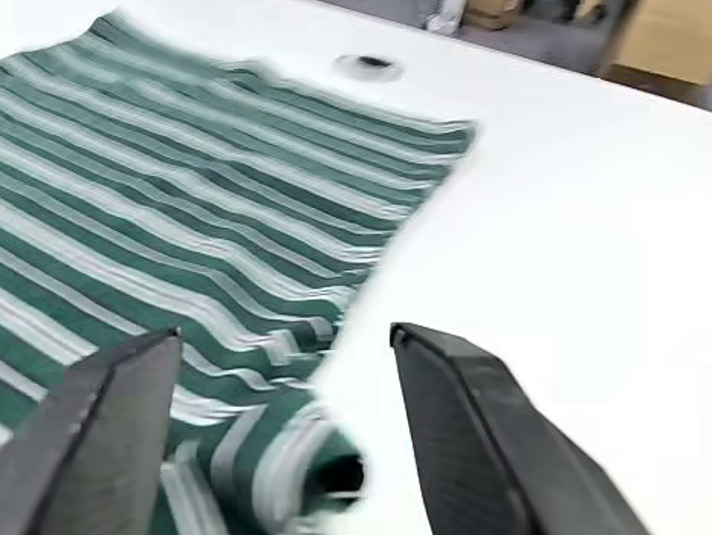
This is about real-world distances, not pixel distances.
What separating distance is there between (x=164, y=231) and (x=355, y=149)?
0.487ft

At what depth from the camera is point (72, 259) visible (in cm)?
20.0

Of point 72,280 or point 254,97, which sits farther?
point 254,97

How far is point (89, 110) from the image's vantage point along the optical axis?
30.3 centimetres

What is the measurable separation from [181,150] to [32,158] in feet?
0.276

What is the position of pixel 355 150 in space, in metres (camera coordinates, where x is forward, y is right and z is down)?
(0.318, -0.001, -0.079)

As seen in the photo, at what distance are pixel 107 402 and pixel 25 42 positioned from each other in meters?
0.436

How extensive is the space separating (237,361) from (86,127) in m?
0.213

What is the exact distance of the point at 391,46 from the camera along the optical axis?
46.4 cm

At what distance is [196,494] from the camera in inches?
5.12

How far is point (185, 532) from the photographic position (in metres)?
0.124

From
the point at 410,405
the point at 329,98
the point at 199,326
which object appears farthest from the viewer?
the point at 329,98

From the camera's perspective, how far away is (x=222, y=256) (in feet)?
0.717

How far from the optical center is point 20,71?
32.7cm

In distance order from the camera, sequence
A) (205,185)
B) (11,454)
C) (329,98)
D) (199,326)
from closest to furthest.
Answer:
(11,454), (199,326), (205,185), (329,98)

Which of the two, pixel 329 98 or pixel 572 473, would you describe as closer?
pixel 572 473

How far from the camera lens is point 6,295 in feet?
0.587

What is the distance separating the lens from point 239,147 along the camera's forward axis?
301 mm

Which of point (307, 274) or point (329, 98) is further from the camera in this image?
point (329, 98)

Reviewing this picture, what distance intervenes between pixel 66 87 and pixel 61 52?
0.211 ft

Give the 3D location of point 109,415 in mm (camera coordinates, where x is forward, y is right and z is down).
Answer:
(63, -35, 21)

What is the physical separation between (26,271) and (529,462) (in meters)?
0.212

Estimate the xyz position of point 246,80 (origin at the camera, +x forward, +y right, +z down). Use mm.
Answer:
(370, -88, -151)
